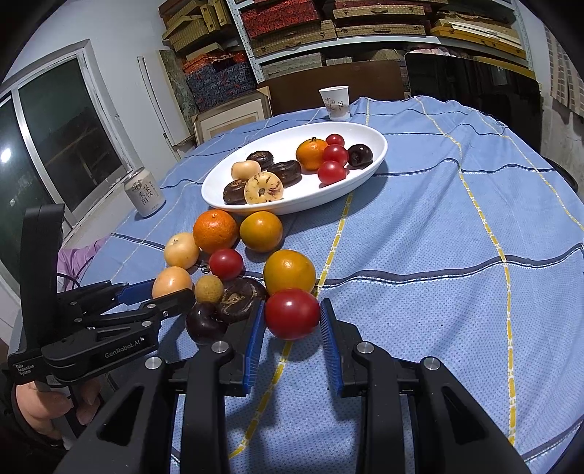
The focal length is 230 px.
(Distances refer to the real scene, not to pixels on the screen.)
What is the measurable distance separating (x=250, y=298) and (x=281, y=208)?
92mm

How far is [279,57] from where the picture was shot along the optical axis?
3.339 feet

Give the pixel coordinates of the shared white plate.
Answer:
(365, 168)

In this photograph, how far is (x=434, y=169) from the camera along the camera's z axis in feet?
0.711

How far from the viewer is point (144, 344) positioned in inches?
4.23

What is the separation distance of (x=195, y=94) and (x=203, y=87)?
0.101 metres

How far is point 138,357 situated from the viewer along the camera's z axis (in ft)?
0.334

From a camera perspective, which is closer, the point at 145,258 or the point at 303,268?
the point at 303,268

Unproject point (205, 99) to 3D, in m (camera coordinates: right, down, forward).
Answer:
(-0.686, -1.162, 1.372)

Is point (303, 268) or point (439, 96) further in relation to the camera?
point (439, 96)

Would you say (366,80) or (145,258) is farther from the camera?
(366,80)

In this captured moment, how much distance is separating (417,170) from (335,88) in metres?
0.360

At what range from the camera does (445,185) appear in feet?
0.644

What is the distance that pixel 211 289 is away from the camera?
164 mm

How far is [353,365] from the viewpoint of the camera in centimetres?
7.0

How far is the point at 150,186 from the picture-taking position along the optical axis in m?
0.354

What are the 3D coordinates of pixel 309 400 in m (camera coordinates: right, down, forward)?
(0.009, 0.088, 0.109)

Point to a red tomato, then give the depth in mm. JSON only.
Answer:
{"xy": [292, 314], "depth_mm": 110}

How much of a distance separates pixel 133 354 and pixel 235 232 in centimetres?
15.0
